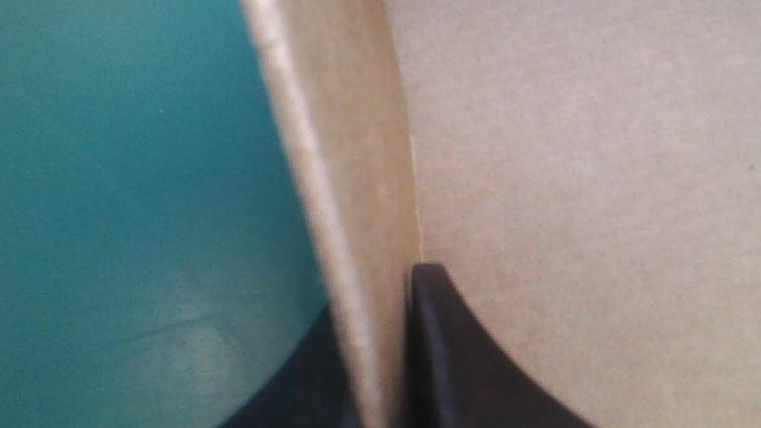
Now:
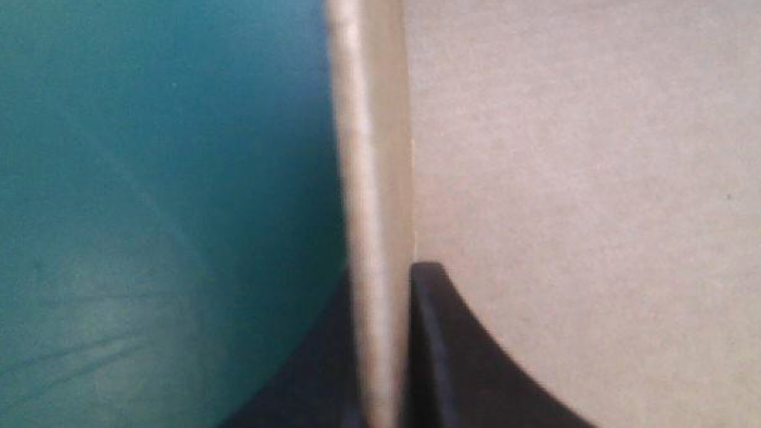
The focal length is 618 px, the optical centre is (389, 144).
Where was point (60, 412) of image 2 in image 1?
[76, 416]
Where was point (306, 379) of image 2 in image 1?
on the gripper
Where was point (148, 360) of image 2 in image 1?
[147, 368]
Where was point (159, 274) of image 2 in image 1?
[151, 288]
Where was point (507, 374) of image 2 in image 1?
on the gripper
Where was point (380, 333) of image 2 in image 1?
moved
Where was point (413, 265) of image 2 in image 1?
moved
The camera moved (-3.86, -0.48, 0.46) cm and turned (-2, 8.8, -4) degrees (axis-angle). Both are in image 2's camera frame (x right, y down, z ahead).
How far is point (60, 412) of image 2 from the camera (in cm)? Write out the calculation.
Match in image 1: (76, 416)
Lens distortion: small
Corrected for the turn = (76, 416) rotated by (2, -8.8, 4) degrees = (-68, 388)
Disparity in x = -68 - 60 = -128 px
Pixels from centre = -68 - 389 = -457 px
Depth = (focal length × move right - pixels from centre × move ahead) / disparity = (618 × (-3.86) - (-457) × 0.46) / (-128) = (-2385.48 - (-210.22)) / (-128) = -2175.26 / (-128) = 17.0 cm
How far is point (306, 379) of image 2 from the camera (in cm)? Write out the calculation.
Match in image 1: it moves with the camera, so can't triangulate
Estimated depth ≈ 7.8 cm
